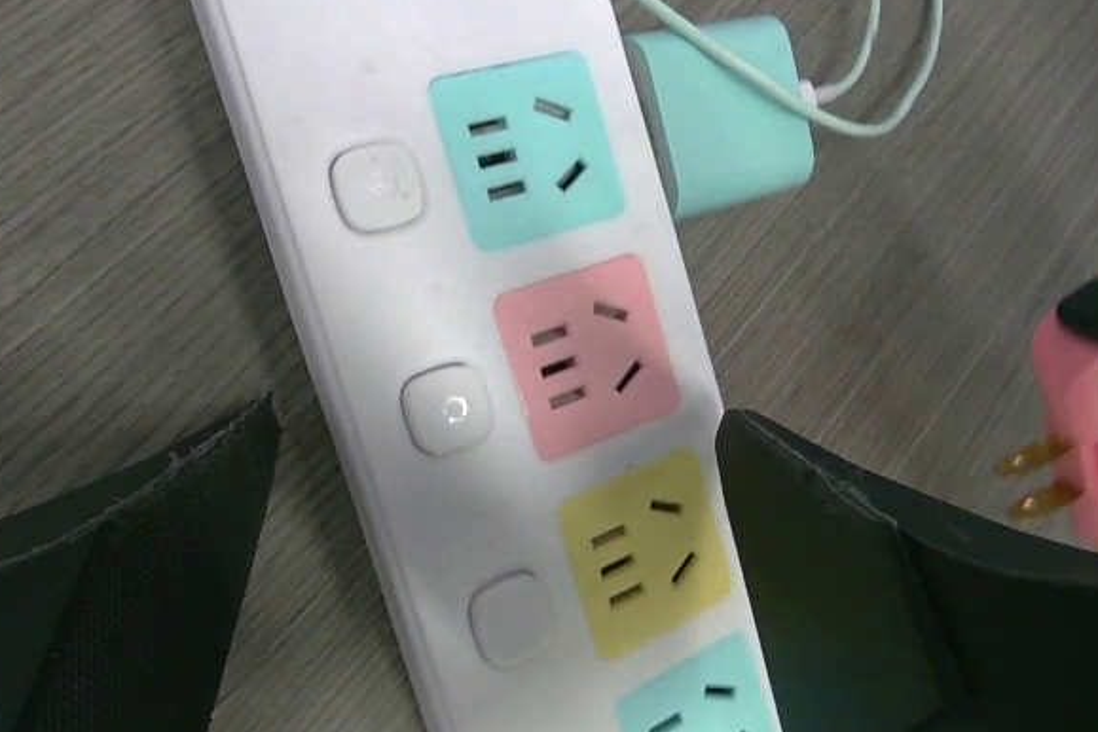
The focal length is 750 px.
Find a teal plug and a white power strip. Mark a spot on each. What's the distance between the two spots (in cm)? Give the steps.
Teal plug: at (731, 148), depth ≈ 16.4 cm
White power strip: at (410, 31), depth ≈ 13.6 cm
Difference in the image plane ≈ 6.8 cm
Depth difference = 16.4 − 13.6 = 2.8 cm
Distance = √(difference in the image plane² + depth difference²) = √(6.8² + 2.8²) = 7.4 cm
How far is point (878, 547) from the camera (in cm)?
8.7
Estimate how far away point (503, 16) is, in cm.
14.3
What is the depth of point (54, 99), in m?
0.141
